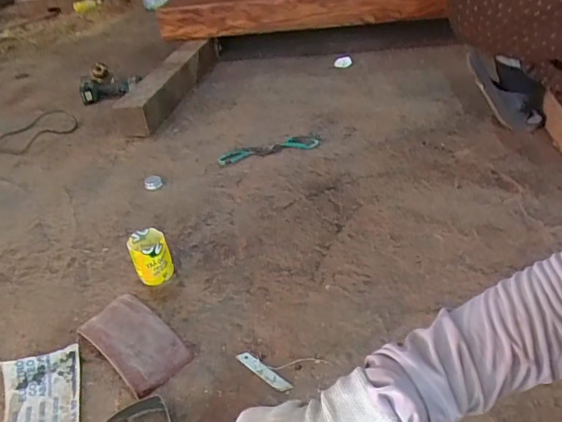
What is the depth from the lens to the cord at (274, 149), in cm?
117.4
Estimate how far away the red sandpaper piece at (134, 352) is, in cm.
68.0
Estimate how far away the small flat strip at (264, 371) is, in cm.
63.3
